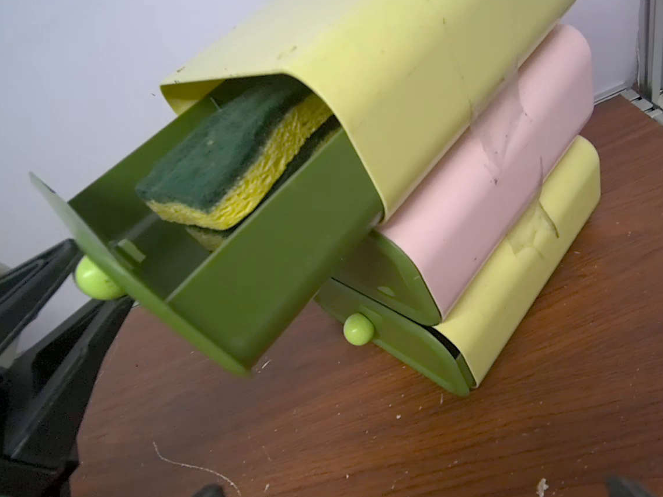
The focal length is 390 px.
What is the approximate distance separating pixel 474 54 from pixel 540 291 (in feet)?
0.657

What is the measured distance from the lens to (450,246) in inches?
8.43

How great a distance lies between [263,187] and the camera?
0.614ft

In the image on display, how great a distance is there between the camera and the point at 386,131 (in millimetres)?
174

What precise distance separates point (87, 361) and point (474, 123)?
22.1 cm

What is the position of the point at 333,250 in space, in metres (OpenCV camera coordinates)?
(0.002, 0.001, 0.171)

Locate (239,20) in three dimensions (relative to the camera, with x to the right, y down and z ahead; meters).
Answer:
(-0.089, -0.217, 0.442)

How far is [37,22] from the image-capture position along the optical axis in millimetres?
459

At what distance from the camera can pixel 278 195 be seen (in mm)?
158

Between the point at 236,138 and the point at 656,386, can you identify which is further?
the point at 656,386

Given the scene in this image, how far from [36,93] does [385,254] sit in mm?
475

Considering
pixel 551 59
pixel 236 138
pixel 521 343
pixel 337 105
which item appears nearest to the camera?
pixel 337 105

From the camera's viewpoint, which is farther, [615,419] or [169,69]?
[169,69]

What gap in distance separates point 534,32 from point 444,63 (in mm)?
77

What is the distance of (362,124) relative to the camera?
16.7 cm

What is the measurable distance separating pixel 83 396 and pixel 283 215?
0.430ft

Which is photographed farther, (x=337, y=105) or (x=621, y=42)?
(x=621, y=42)

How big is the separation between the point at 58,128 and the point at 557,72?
529mm

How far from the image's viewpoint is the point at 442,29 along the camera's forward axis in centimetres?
18.0

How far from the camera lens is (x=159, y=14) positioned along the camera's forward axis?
445 mm

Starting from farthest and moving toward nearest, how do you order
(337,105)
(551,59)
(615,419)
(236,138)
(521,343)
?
1. (521,343)
2. (551,59)
3. (615,419)
4. (236,138)
5. (337,105)

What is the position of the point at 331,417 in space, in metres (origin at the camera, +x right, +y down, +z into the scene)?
(0.002, 0.133, 0.328)

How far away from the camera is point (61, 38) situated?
0.465 metres
